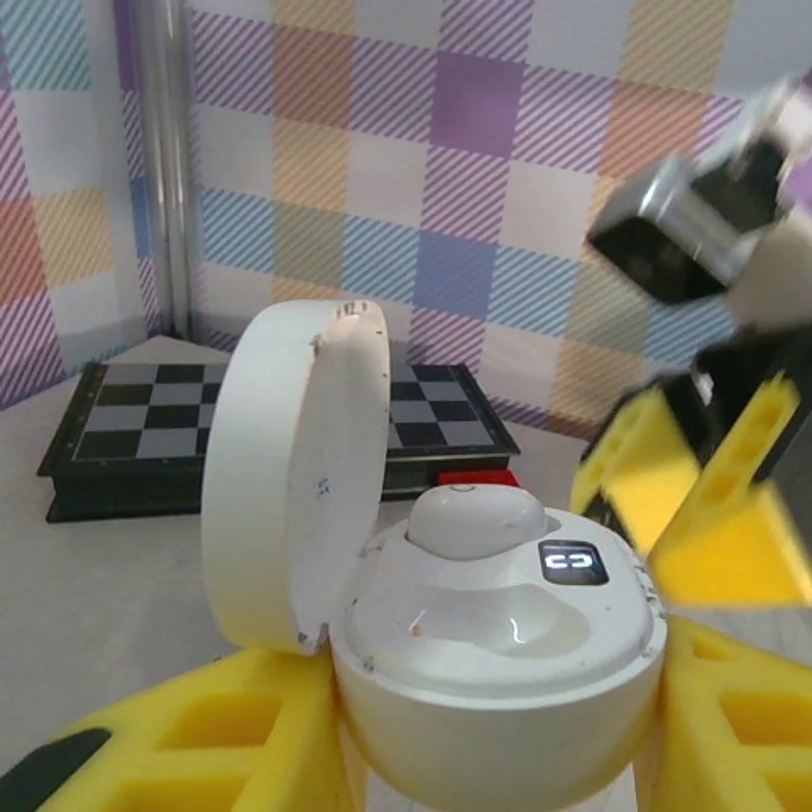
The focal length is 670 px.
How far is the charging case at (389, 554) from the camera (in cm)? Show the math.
Physical span ≈ 5.5 cm
Opposite edges: (220, 392), (617, 773)
Span in pixels = √((617 − 220)² + (773 − 392)²) = 550 px
Depth = focal length × physical span ÷ span in pixels = 670 × 5.5 ÷ 550 = 6.7 cm
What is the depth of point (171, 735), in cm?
6.1
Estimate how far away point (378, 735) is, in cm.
6.7
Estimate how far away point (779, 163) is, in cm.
19.0
